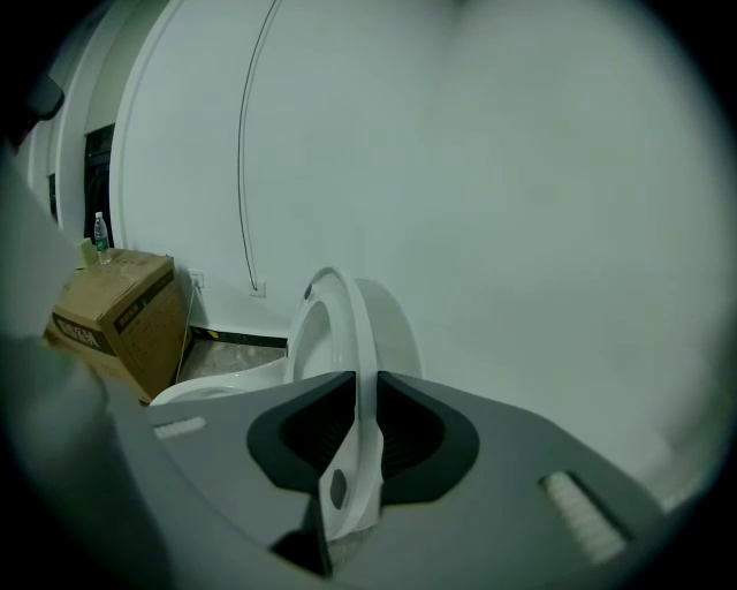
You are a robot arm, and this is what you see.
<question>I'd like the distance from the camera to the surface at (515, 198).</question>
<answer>24.8cm</answer>
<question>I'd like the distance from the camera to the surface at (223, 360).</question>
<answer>73.2cm</answer>
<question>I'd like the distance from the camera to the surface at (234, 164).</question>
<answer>47.2cm</answer>
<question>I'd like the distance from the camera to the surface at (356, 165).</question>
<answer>60.0cm</answer>
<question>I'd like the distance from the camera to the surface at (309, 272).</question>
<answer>77.3cm</answer>
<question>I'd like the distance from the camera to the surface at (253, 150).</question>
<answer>46.9cm</answer>
